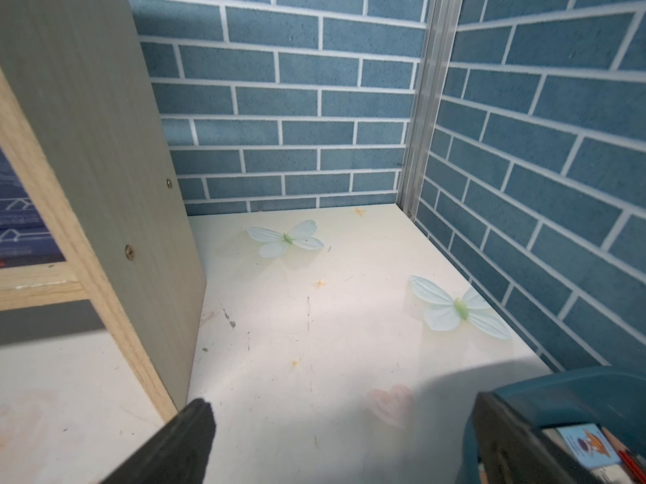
Which sits further from the lens, pixel (29, 452) or pixel (80, 23)? pixel (29, 452)
Estimate the distance that separates pixel (482, 213) and pixel (541, 139). Answer in centimetres. A rough figure will do. ~12 centimeters
If I'm looking through this camera, how far away is pixel (482, 213) (centimetres)? A rough figure will do. ~38 centimeters
What distance separates pixel (334, 332) from the camera (centimetres)? A rough figure will do. ~27 centimeters
Depth reading at pixel (541, 139) (centimetres)? A rough figure will do. ~29 centimeters
Which is closest to the camera between pixel (471, 117) and pixel (451, 428)? pixel (451, 428)
dist pixel (334, 332) to pixel (80, 23) (centimetres)? A rough figure will do. ~26 centimeters
